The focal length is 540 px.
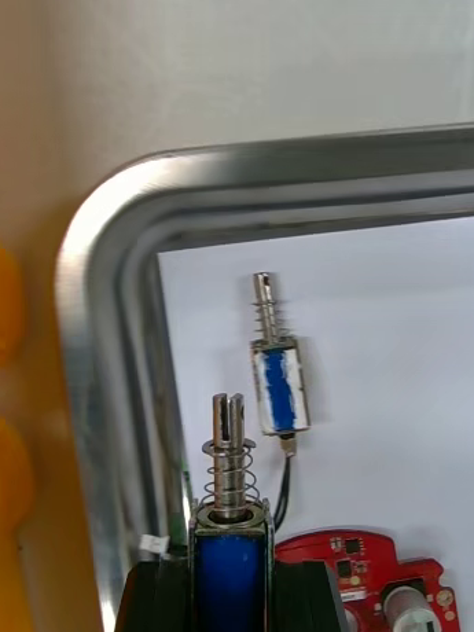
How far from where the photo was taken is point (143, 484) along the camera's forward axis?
0.583 feet

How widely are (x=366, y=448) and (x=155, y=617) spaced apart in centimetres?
12.2

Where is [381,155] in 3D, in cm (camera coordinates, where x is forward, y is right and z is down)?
(14.8, 3.9, -4.4)

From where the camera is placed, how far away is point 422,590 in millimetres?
194

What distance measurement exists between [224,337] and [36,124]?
93 mm

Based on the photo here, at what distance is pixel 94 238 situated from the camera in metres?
0.151

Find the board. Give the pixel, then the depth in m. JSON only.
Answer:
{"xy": [393, 625], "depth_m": 0.182}

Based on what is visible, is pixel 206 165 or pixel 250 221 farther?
pixel 250 221

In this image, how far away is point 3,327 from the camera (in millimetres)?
172

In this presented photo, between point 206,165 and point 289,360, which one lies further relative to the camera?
point 289,360

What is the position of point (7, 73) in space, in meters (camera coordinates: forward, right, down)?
(0.171, -0.073, -0.077)

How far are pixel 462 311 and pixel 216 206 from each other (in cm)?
9.2

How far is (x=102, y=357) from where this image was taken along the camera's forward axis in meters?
0.158

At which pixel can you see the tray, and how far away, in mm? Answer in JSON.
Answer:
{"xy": [122, 241], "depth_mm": 161}

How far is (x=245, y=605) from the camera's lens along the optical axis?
94 mm

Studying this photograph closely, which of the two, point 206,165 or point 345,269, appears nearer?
point 206,165

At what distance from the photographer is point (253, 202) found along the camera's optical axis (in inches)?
6.31

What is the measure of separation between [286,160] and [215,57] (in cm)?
5.1

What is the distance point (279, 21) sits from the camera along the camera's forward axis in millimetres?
171
